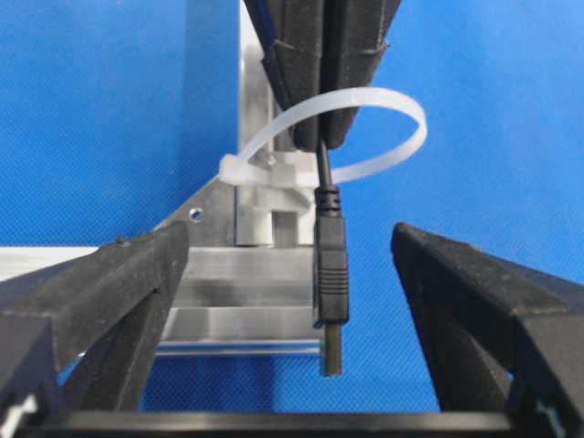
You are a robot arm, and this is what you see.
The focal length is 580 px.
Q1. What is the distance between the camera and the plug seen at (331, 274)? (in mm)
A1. 141mm.

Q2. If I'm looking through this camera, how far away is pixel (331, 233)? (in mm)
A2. 146mm.

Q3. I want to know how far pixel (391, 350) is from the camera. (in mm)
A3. 197mm.

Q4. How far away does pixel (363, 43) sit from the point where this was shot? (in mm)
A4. 146mm.

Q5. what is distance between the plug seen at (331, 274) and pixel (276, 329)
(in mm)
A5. 37mm.

